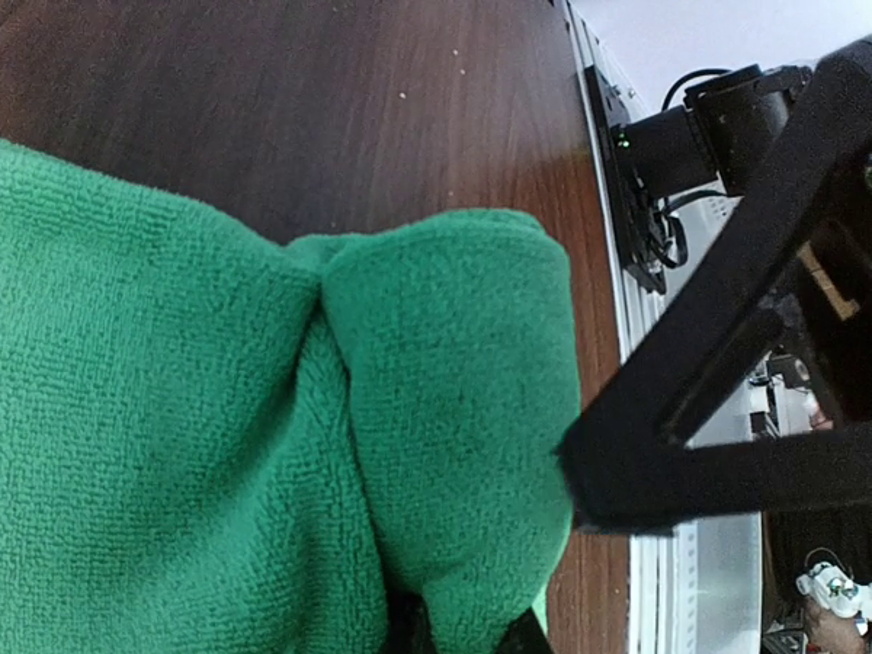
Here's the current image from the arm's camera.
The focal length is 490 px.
Work out how much the end effector should move sideways and vertically to point at the green towel at (246, 435).
Answer: left: 1.5 inches / up: 1.7 inches
